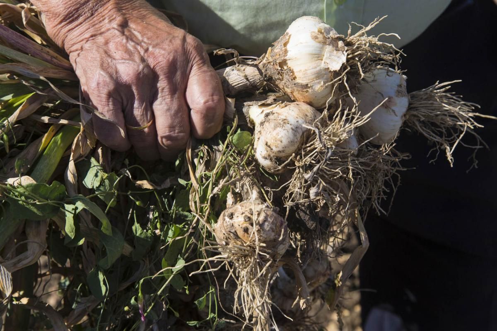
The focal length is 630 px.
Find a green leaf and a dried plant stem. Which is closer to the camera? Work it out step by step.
Green leaf: at (35, 200), depth ~ 41.1 cm
Dried plant stem: at (241, 78), depth ~ 45.8 cm
Comparison: 41.1 < 45.8
Answer: green leaf
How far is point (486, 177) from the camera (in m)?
0.589
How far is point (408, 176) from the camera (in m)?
0.611
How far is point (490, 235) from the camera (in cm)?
59.1
